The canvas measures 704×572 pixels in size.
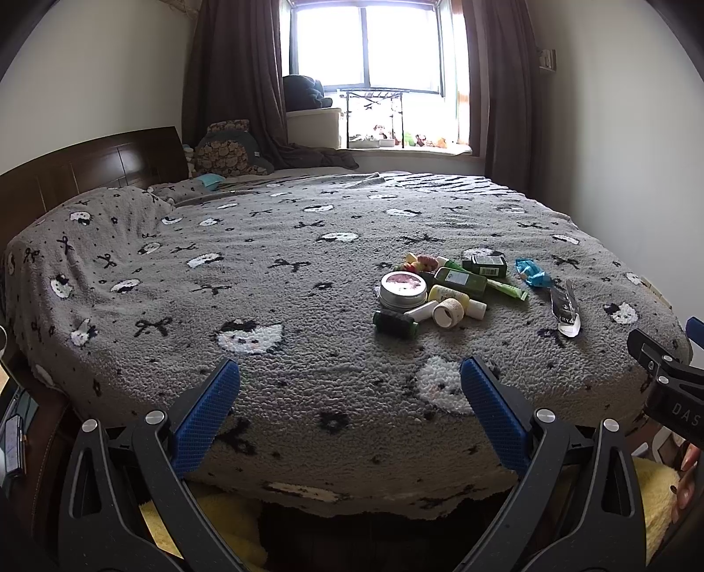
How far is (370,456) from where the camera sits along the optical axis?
0.732 ft

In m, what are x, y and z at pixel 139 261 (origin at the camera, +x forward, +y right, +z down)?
(0.575, -0.589, -0.061)

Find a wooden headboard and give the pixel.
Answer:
(88, 167)

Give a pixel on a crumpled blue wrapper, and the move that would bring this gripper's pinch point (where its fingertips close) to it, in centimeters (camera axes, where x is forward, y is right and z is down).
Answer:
(533, 272), offset (26.5, 31.2, -5.4)

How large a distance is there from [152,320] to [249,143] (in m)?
1.58

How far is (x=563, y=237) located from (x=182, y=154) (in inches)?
80.50

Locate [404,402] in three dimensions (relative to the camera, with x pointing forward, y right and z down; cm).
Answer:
(24.3, 5.0, 11.7)

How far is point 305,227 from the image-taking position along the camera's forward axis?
679mm

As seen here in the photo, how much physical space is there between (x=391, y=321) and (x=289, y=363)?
0.13 metres

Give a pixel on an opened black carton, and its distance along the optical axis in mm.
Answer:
(565, 308), 330 mm

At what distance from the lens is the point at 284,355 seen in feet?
0.98

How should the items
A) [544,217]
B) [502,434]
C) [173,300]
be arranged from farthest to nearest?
[544,217], [173,300], [502,434]

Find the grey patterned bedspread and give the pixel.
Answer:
(308, 264)

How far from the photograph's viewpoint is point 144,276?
1.615ft

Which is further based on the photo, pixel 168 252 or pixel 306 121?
pixel 306 121

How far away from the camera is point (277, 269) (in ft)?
1.61

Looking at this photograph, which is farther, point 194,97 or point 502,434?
point 194,97

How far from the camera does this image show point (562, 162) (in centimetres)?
127.8

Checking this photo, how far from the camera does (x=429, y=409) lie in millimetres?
236

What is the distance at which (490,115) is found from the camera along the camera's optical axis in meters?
1.41

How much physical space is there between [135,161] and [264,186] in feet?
2.67

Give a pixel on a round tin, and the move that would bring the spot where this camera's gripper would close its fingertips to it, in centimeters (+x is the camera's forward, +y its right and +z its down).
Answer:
[403,288], offset (23.4, 6.8, -2.7)
